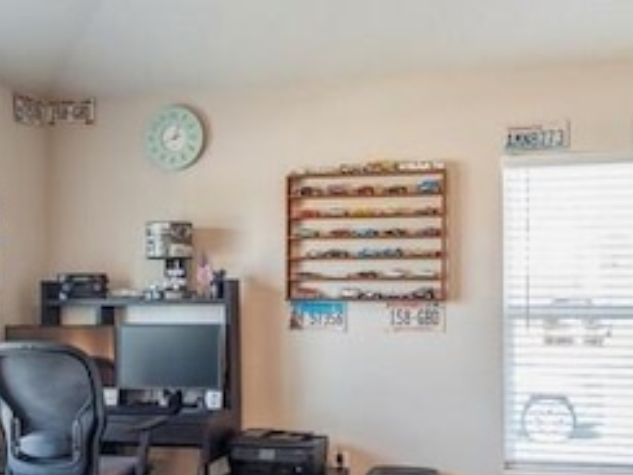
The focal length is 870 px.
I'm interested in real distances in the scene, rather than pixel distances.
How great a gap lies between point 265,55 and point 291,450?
1.85 m

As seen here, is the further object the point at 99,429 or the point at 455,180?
the point at 455,180

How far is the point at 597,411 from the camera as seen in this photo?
4.00 metres

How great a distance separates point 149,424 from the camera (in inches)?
146

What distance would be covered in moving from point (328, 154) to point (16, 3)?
1.57 m

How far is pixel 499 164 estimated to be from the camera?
163 inches

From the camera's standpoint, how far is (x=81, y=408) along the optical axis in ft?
11.0

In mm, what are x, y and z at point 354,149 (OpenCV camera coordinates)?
(178, -420, 4300)

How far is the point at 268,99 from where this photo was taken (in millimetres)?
4411

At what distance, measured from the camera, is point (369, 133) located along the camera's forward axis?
4.29 meters

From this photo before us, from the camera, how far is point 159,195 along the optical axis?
4.50 metres

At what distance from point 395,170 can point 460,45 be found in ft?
2.06

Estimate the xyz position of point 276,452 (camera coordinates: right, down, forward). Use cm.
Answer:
(-18, 97, 381)

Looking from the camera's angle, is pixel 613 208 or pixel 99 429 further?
pixel 613 208

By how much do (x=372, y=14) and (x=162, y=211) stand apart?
146cm

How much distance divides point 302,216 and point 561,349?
1.38 meters

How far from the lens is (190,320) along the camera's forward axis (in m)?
4.34

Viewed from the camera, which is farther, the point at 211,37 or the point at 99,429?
the point at 211,37

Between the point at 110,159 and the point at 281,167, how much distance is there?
946 mm

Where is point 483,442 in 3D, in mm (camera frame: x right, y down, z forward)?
(787, 973, 4055)

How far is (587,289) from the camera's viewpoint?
404 cm
